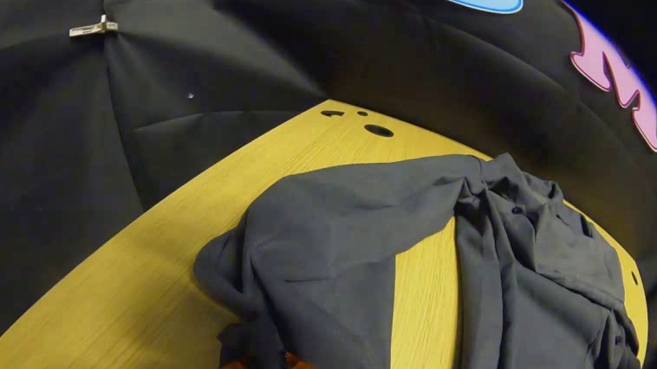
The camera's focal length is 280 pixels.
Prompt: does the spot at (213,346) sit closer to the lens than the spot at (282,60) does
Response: yep

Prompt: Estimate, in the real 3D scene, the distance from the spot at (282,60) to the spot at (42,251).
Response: ~68.6 cm

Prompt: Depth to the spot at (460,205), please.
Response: ~31.3 cm

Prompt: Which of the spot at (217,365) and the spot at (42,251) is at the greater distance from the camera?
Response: the spot at (42,251)

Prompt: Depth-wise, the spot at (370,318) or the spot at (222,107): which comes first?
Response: the spot at (370,318)

